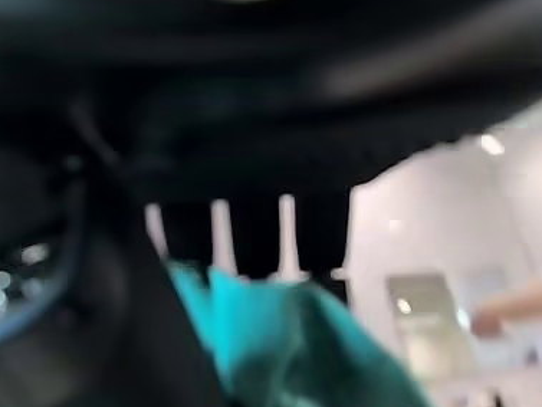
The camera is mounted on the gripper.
What depth does the camera see the surface at (x=338, y=81) at? Use centimetres. Don't use digits.
six centimetres
What is the true 3D distance from the surface at (x=338, y=81) to the surface at (x=94, y=68)? Use centimetres. Don't use digits.
three centimetres
Please tell me the depth of the surface at (x=141, y=190) as seen from the camera. Use centimetres. Don't use digits.
seven centimetres
Report the point-to-point distance between the surface at (x=141, y=190) and the surface at (x=417, y=108). Use centimetres. Don't use digits.
four centimetres
Please report the distance between the lens and the surface at (x=94, y=68). Use centimetres. Don't use digits.
five centimetres
Give me the direct distance from the surface at (x=94, y=341) to the surface at (x=170, y=141). Use centimetres. Don't use digits.
three centimetres
